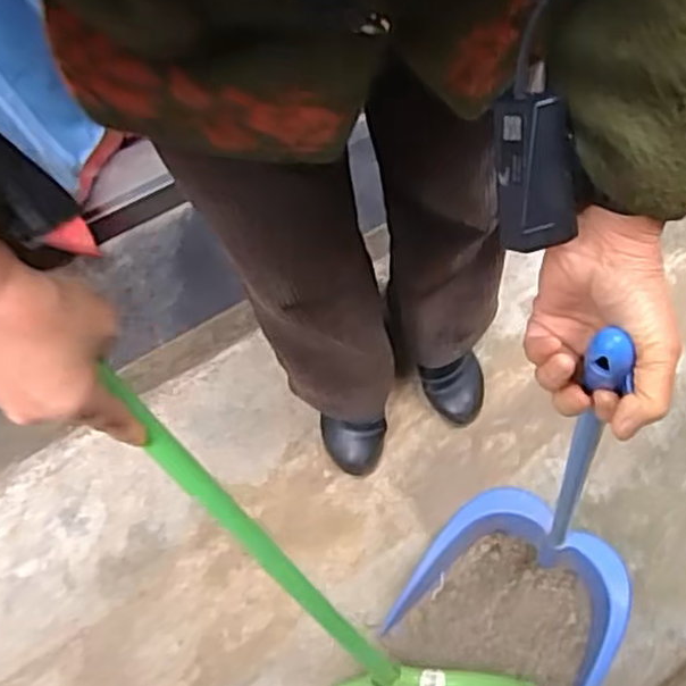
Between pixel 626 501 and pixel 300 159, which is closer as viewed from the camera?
pixel 300 159

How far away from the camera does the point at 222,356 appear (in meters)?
1.141

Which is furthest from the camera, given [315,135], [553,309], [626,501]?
[626,501]

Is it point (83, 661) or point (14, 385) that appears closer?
point (14, 385)

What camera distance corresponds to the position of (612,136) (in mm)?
323

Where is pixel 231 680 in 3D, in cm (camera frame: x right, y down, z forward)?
(-12.0, 39.5, 101.8)

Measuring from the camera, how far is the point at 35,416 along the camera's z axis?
439mm

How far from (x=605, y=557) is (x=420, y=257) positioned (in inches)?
16.40

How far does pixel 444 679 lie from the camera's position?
819 mm

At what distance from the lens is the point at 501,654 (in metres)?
0.948

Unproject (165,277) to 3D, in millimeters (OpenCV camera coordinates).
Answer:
(-224, -93, 1095)

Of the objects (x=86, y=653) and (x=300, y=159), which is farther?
(x=86, y=653)

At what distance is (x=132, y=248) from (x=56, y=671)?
0.525 meters

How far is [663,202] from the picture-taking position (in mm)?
336

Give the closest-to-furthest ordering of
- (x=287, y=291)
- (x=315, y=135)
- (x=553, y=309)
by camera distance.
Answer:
(x=553, y=309) → (x=315, y=135) → (x=287, y=291)

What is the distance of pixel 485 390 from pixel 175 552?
0.455 metres

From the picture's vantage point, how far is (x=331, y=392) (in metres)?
1.002

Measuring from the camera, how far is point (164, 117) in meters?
0.544

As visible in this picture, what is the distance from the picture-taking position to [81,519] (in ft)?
3.585

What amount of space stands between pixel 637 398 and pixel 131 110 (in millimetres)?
374

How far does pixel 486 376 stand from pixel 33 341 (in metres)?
0.791

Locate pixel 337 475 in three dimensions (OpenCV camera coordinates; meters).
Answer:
(0.004, 0.172, 1.098)

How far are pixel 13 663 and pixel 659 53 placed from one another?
1034 mm
